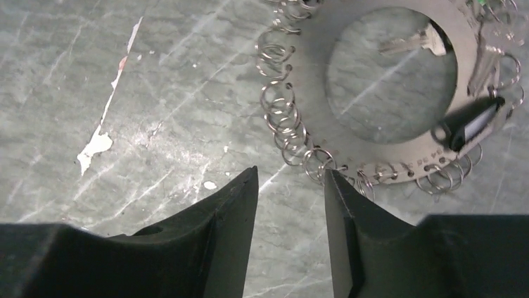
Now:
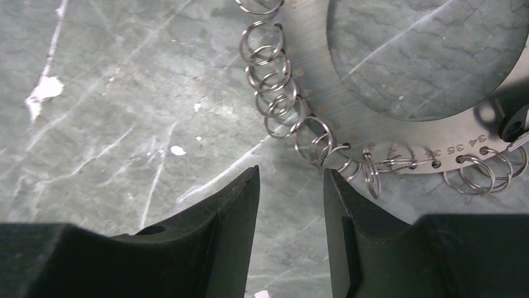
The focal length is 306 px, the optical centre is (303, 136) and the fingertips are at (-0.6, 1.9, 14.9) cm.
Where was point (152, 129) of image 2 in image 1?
[188, 169]
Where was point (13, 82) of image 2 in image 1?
[67, 143]
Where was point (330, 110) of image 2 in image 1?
[331, 142]
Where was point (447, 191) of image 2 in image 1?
[421, 193]
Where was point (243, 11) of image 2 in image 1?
[262, 75]
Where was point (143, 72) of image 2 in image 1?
[181, 125]
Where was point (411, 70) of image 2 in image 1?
[385, 108]
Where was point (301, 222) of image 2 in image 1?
[313, 233]
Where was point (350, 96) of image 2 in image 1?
[344, 130]
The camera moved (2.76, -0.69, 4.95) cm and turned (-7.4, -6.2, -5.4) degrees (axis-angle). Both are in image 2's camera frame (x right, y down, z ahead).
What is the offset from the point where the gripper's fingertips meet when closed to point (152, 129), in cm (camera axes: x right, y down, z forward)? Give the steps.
Same point in image 1: (188, 169)
Lens distortion: small
With the camera's turn undone = (188, 169) rotated by (7.4, 6.2, 5.4) degrees = (224, 120)
Disparity in x = 224 - 152 = 72 px
Pixels from centre = 224 - 303 = -79 px
Depth = (focal length * move right - pixels from centre * move ahead) / disparity = (306 * 2.76 - (-79) * 4.95) / 72 = (844.56 - (-391.05)) / 72 = 1235.61 / 72 = 17.2 cm
Right of the camera = (x - centre x) * depth / focal length = (152 - 303) * 17.2 / 306 = -8.5 cm
Down from the camera = (y - centre y) * depth / focal length = (129 - 136) * 17.2 / 306 = -0.4 cm
Offset = (right, down, depth) - fingertips = (-8.5, -0.4, 17.2) - (-0.6, 1.9, 14.9) = (-7.9, -2.3, 2.3) cm
Would closing now pinch that exact spot? no
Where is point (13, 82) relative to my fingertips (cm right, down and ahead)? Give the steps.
Same point in image 1: (67, 143)
Lens distortion: small
With the camera's turn undone = (67, 143) rotated by (7.4, 6.2, 5.4) degrees = (116, 85)
Disparity in x = 116 - 13 = 103 px
Pixels from centre = 116 - 303 = -187 px
Depth = (focal length * move right - pixels from centre * move ahead) / disparity = (306 * 2.76 - (-187) * 4.95) / 103 = (844.56 - (-925.65)) / 103 = 1770.21 / 103 = 17.2 cm
Right of the camera: about -16.6 cm
Down from the camera: about -3.1 cm
Offset = (right, down, depth) - fingertips = (-16.6, -3.1, 17.2) - (-0.6, 1.9, 14.9) = (-16.0, -5.0, 2.3) cm
Would closing now pinch that exact spot? no
